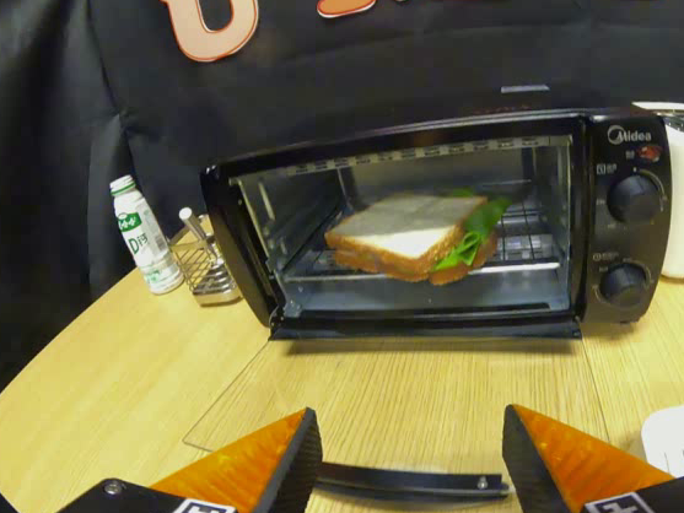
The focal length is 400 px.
* **small bottle position in the image:** (145,235)
* **the spot at pixel (192,96) z-depth:** 31 inches
* **sandwich (x, y):** (413,235)
* **spatial distance the black toaster oven at (628,210) to the spot at pixel (378,38):** 23 inches
